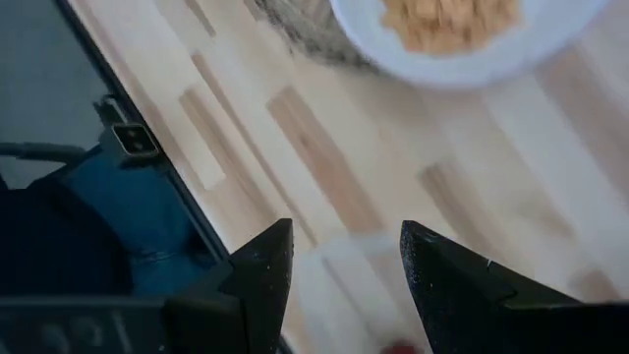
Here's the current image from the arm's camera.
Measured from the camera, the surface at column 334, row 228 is 340 mm away.
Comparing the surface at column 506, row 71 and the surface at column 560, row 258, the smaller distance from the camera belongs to the surface at column 506, row 71.
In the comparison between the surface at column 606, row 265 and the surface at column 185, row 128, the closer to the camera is the surface at column 606, row 265.
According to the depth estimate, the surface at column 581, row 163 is 271 mm from the camera.
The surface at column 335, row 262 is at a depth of 343 mm.
